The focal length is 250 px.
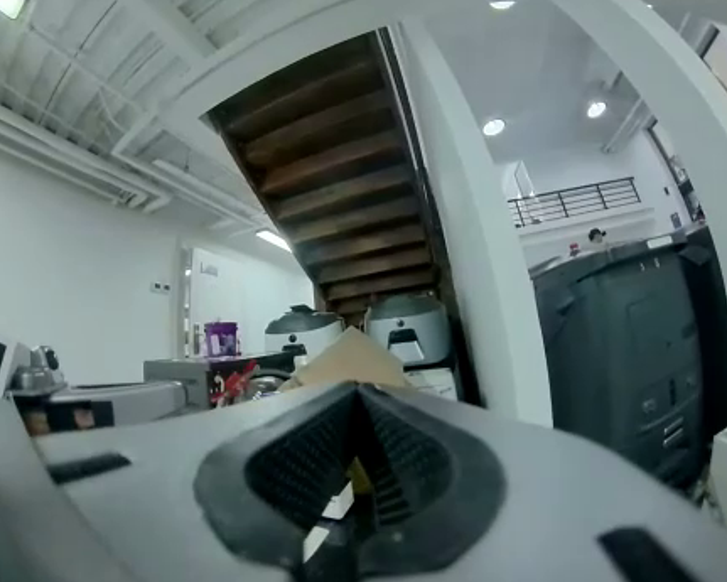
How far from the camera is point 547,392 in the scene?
571mm

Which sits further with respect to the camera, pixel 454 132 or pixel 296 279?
pixel 296 279

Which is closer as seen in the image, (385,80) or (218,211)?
(385,80)

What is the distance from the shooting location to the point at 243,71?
3.358ft

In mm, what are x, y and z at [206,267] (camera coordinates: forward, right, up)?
(2677, -1818, 243)

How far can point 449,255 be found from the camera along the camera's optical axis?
2378mm

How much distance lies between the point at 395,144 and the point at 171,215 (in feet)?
8.060

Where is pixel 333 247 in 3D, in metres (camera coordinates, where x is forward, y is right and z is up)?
(2.326, -0.284, 0.405)

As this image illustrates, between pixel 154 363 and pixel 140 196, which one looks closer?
pixel 154 363

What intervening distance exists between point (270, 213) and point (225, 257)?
1.431 m

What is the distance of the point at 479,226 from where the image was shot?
0.696 m

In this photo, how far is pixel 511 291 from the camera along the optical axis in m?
0.632

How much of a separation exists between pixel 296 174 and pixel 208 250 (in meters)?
1.738

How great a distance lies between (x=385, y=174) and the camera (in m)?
1.734

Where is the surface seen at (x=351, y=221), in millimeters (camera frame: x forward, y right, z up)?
(2036, -99, 567)

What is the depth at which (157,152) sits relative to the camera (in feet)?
5.295

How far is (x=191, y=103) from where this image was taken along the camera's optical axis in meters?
1.130

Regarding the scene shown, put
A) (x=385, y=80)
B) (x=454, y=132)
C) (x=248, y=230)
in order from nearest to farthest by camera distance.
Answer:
(x=454, y=132) → (x=385, y=80) → (x=248, y=230)

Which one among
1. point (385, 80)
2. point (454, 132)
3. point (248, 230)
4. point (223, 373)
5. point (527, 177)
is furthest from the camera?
point (527, 177)

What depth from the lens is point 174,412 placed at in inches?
6.76

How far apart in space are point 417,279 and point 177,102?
238.7cm

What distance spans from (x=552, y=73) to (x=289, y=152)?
5131 millimetres

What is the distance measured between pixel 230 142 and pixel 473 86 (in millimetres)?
4318
